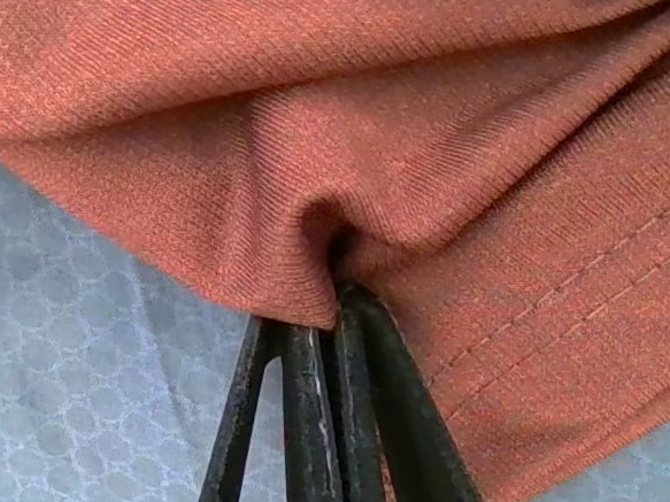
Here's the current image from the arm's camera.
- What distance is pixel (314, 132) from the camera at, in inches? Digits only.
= 4.3
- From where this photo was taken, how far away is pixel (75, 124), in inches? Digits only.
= 4.2
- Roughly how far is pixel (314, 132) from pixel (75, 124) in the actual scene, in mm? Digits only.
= 35
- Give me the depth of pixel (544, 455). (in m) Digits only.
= 0.133
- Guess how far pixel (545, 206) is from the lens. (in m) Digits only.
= 0.123
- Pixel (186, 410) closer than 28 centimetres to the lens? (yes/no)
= Yes.
